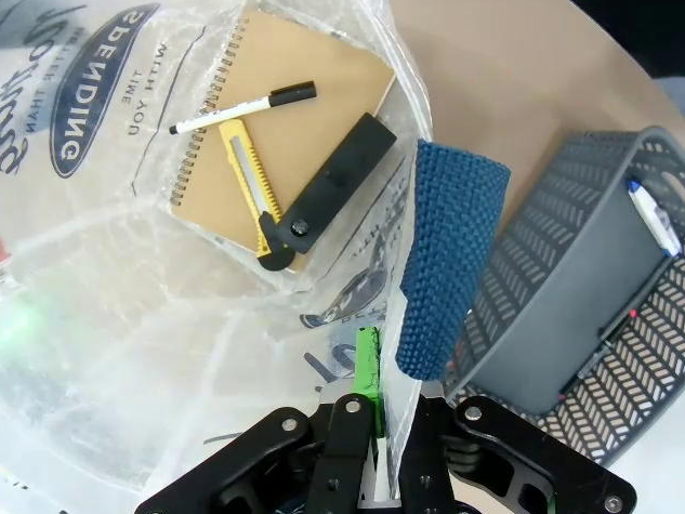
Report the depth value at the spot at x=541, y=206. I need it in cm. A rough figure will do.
Around 30 cm.
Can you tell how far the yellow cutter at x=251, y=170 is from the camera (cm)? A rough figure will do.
Around 34 cm.
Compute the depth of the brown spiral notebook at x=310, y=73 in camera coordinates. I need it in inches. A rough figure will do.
Around 13 in.
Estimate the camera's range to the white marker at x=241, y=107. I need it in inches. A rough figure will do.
Around 13 in.
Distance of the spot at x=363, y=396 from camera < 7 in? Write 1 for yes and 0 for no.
1
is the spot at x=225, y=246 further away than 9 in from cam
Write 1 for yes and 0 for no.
1
